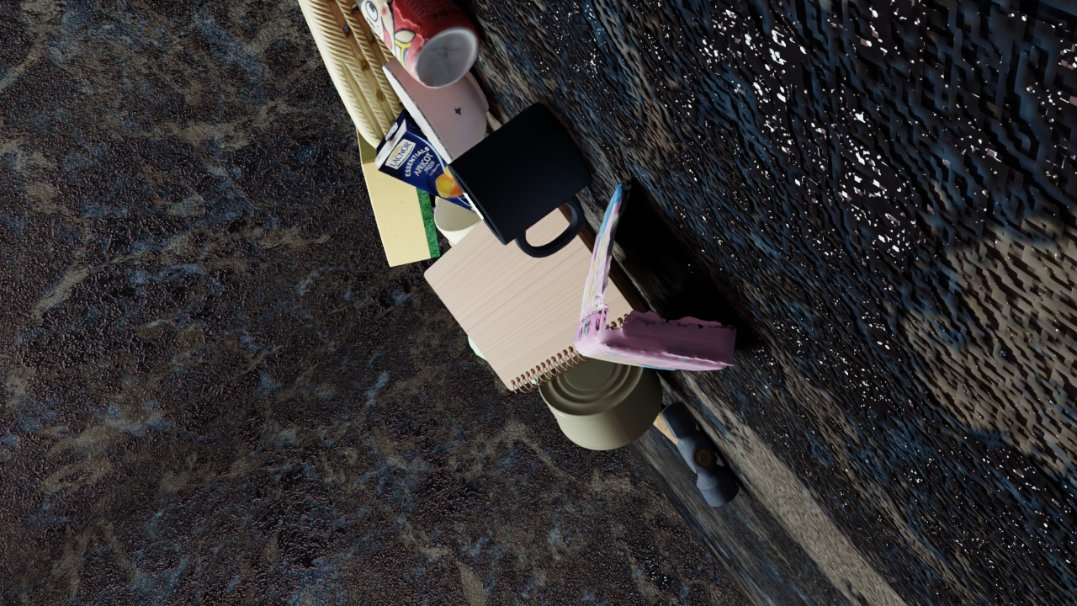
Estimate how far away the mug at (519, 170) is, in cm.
56.9
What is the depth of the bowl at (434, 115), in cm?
72.3
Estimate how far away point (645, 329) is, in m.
0.518
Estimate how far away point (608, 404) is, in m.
0.831
